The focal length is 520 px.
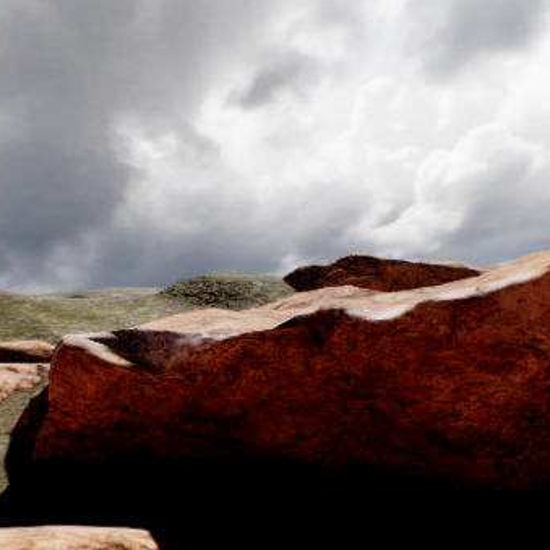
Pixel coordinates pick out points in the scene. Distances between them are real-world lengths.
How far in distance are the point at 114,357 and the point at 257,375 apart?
5841mm

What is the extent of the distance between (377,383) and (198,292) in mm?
48655

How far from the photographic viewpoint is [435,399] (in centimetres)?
1649

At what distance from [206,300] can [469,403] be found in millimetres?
47120

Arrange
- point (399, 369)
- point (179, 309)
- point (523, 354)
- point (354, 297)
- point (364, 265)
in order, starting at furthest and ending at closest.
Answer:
point (364, 265)
point (179, 309)
point (354, 297)
point (399, 369)
point (523, 354)

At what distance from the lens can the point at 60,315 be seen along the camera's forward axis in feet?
178

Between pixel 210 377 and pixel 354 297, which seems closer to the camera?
pixel 210 377

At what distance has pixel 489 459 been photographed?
1699 cm

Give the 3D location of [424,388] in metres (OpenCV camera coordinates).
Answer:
(4.63, 3.66, 16.53)

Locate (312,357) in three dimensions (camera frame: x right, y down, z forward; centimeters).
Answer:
(123, 291, 1773)

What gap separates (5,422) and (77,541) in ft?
55.1

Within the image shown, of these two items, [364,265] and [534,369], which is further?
[364,265]

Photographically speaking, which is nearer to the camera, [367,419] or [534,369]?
[534,369]

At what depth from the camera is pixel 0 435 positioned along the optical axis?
942 inches

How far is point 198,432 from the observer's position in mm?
20204

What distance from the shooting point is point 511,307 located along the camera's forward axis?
15.2 meters

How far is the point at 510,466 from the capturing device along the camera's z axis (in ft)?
55.7

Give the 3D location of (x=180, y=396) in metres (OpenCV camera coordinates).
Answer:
(-3.57, 4.63, 18.85)

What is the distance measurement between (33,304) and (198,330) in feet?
156

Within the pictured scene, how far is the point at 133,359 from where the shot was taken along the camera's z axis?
65.0ft

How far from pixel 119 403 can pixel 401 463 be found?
36.2ft

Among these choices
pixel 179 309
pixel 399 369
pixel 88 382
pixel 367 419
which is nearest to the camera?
pixel 399 369

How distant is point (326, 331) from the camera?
1740cm
